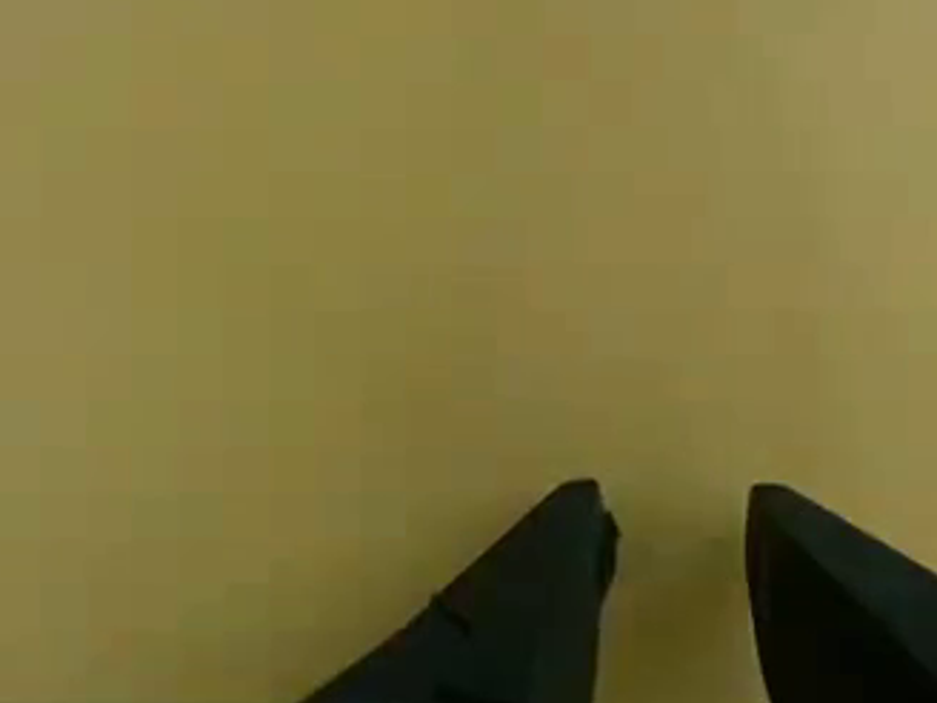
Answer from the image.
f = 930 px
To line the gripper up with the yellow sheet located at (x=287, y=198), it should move 47 millimeters left and 37 millimeters up.
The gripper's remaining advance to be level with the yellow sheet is 14 millimeters.
